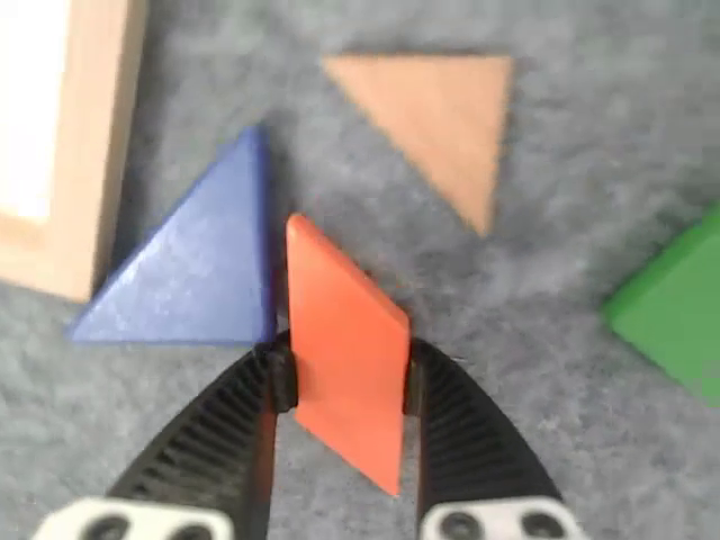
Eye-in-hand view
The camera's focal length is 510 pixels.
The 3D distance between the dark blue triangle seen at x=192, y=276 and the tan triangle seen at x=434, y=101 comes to 0.060 meters.
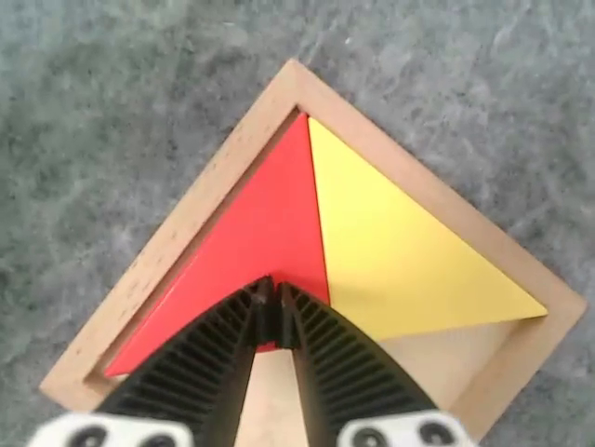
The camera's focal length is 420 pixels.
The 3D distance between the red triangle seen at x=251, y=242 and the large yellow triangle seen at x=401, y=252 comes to 0.045 meters.
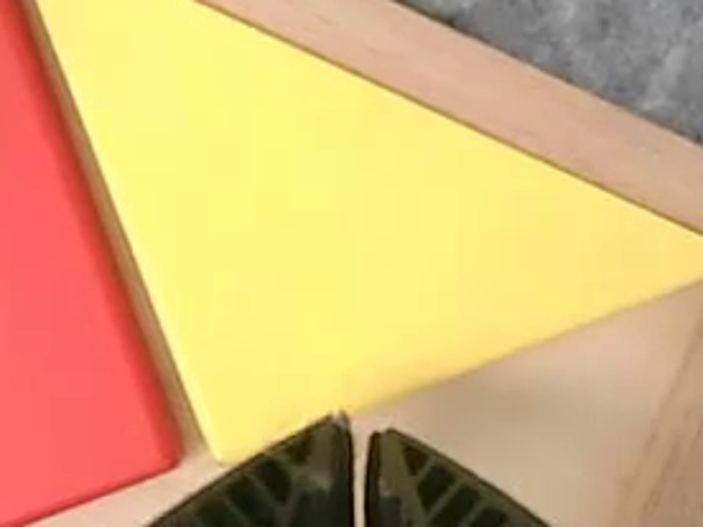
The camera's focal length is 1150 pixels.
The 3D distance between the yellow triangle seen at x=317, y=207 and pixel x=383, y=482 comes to 0.037 meters.
